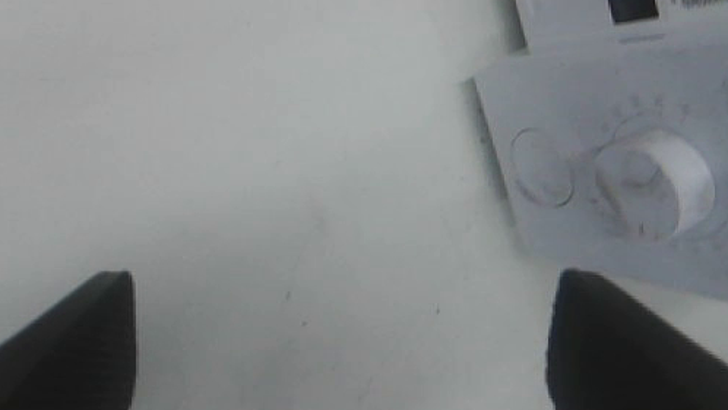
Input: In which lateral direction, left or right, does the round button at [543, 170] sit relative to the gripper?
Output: Right.
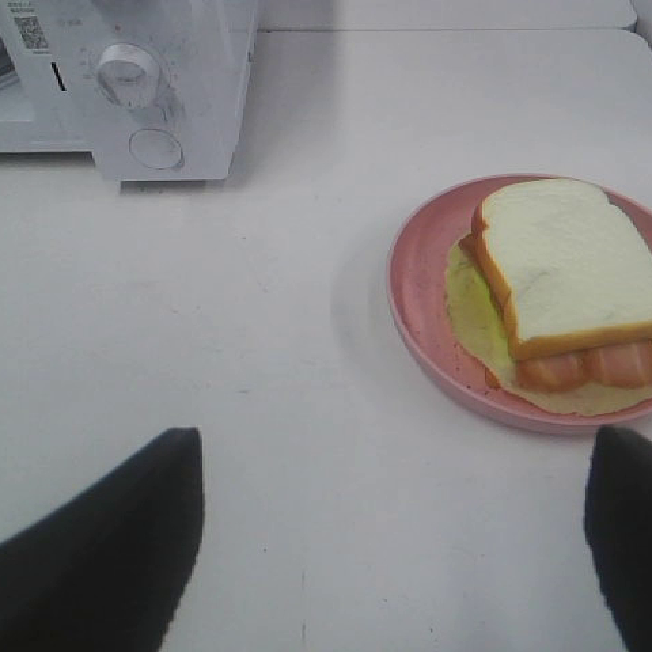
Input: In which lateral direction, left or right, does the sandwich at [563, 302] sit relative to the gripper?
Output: Right.
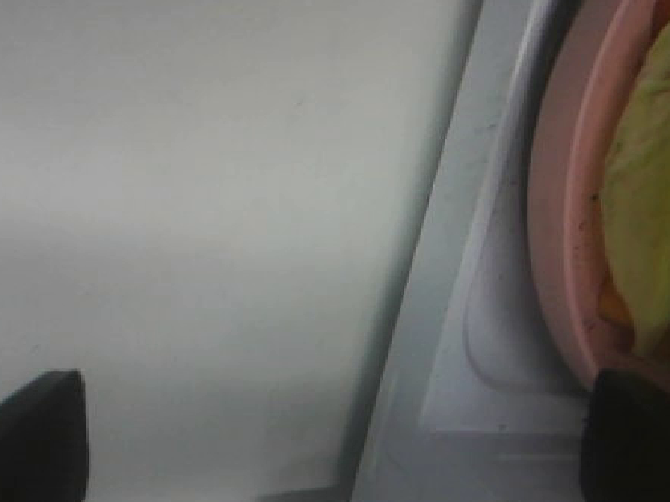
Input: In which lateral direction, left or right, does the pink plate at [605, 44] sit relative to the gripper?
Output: Right.
